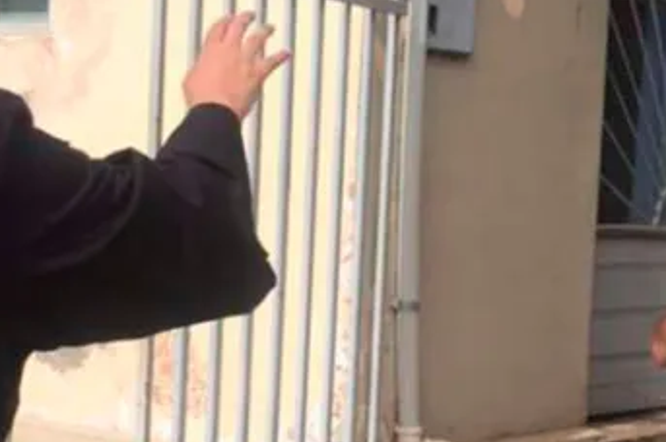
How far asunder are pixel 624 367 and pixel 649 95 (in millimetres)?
1009

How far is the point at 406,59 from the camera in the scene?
4593mm

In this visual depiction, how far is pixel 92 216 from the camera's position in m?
1.84

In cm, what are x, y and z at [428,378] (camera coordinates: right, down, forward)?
(28, 46, 480)

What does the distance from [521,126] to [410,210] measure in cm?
66

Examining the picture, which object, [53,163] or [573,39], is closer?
[53,163]

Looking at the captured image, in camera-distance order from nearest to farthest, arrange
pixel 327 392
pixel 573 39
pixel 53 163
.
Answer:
pixel 53 163
pixel 327 392
pixel 573 39

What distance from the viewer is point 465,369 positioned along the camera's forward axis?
4936mm

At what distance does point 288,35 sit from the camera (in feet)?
13.7

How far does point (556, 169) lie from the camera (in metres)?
5.25

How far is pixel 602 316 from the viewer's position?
5900 millimetres

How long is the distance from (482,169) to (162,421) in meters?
1.22

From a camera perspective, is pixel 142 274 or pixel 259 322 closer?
pixel 142 274

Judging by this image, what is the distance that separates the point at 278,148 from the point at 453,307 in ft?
2.73

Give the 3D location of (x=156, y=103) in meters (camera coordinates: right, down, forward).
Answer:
(-0.41, -0.27, 3.79)

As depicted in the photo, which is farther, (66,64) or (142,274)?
(66,64)

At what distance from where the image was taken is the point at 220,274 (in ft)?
6.34

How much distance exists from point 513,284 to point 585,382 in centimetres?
58

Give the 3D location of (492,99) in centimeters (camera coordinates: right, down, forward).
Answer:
(48, -37, 498)

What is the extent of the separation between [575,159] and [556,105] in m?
0.21

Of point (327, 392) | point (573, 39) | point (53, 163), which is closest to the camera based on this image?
point (53, 163)

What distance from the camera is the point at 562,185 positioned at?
5.28 meters

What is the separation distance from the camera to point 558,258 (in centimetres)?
528
